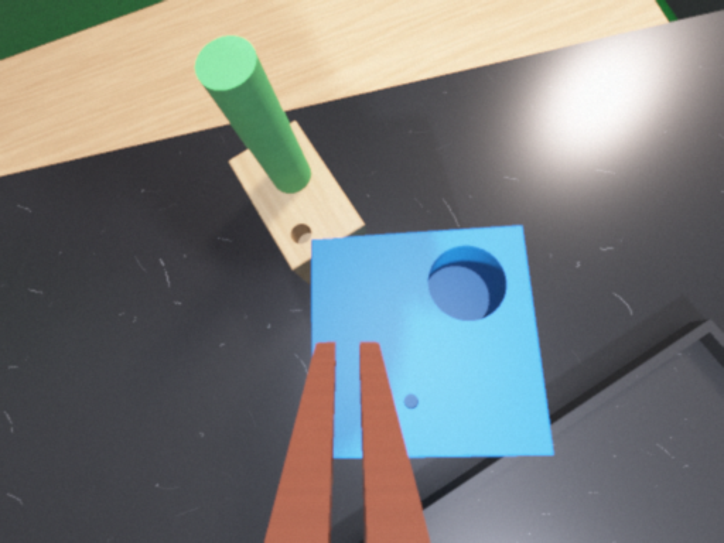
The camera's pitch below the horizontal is 75 degrees.
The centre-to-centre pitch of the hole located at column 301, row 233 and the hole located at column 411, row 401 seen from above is 81 mm.
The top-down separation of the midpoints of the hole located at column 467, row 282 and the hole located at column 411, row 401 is 40 mm.
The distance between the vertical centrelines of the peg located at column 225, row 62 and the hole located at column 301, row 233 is 29 mm.
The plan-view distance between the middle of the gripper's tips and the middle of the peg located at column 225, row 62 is 89 mm.
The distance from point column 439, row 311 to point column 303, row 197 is 88 mm.
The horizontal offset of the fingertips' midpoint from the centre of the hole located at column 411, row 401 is 20 mm.
